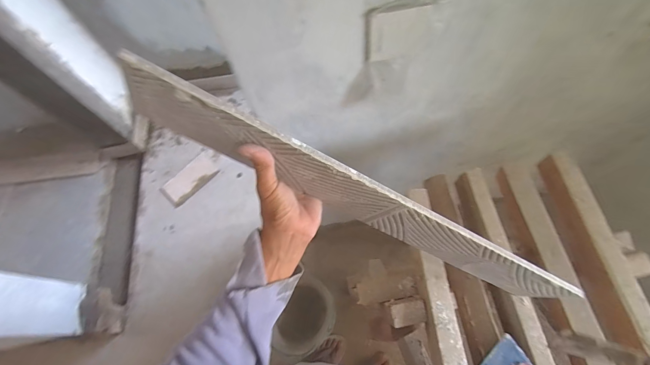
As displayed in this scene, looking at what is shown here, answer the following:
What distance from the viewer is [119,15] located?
1.329 meters

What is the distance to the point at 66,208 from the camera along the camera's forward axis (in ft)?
4.996

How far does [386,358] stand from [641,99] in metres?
1.095

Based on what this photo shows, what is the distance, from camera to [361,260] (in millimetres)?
1290

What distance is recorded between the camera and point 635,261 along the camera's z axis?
51.5 centimetres

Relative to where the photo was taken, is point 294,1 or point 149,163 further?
point 149,163

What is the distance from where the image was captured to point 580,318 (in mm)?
469

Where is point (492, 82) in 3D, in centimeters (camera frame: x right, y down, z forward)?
(33.3, -19.7, 60.8)

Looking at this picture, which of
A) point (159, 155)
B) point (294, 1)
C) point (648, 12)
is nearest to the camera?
point (294, 1)

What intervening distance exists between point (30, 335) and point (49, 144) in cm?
106.9

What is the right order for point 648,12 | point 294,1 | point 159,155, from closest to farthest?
point 294,1 < point 648,12 < point 159,155

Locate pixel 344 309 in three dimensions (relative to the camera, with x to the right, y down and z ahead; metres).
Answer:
(0.081, 0.519, 1.274)

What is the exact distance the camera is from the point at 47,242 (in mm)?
1464

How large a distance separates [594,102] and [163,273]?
5.217 ft

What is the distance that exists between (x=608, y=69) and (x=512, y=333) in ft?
1.766

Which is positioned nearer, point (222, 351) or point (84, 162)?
point (222, 351)

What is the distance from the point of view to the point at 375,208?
0.370 meters

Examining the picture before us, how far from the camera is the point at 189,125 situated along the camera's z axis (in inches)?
13.31

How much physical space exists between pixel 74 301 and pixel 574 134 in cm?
159.0

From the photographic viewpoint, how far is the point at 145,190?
152.2cm

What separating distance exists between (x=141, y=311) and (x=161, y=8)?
1.290m

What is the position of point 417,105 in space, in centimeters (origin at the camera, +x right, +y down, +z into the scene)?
(19.1, -15.7, 63.5)

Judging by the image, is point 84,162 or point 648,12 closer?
point 648,12
